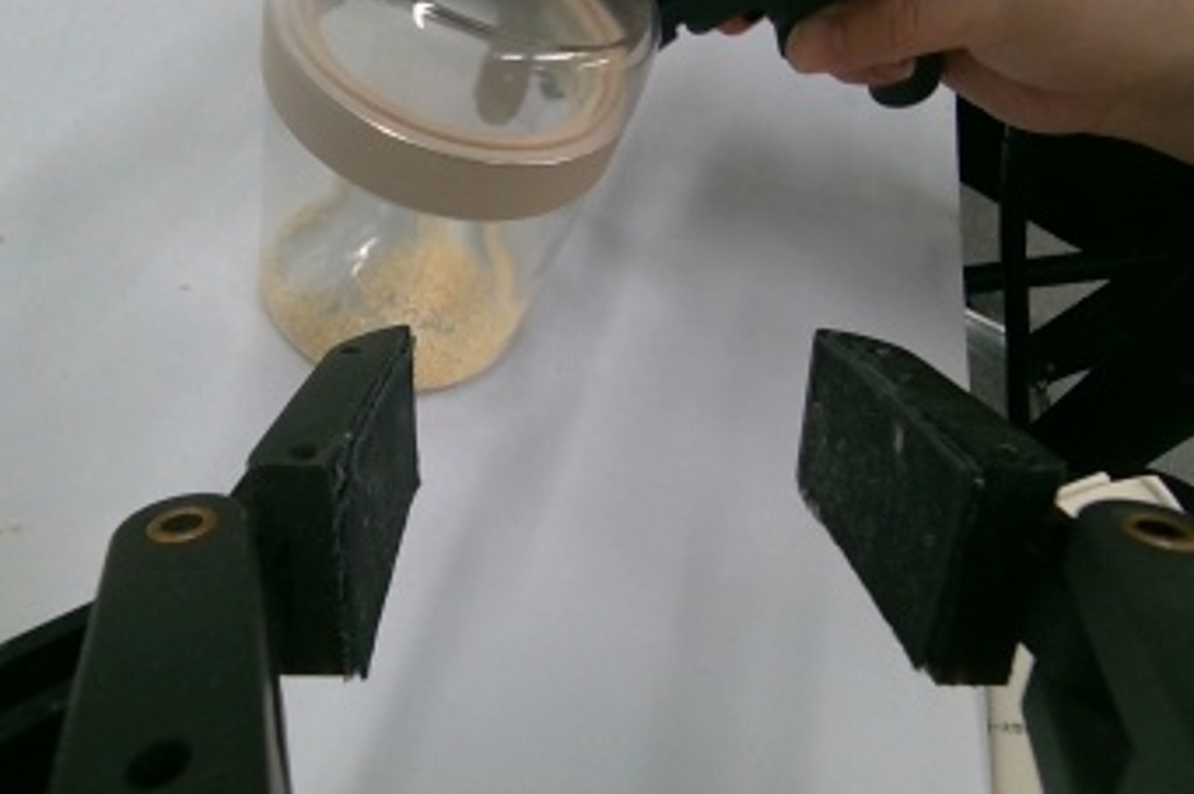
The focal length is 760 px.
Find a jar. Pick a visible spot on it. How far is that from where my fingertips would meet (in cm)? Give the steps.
Where the fingertips would meet: at (603, 388), depth: about 11.2 cm
Jar: at (456, 64), depth: about 14.3 cm
Forward = object depth - fingertip depth = 14.3 - 11.2 = 3.1 cm
Right of the fingertips: about -2.5 cm
Down from the fingertips: about -6.0 cm
Straight-line distance = sqrt(forward^2 + right^2 + down^2) = sqrt(3.1^2 + (-2.5)^2 + (-6.0)^2) = 7.2 cm
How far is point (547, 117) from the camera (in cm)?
15.3
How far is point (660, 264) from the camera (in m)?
0.274
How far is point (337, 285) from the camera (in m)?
0.188
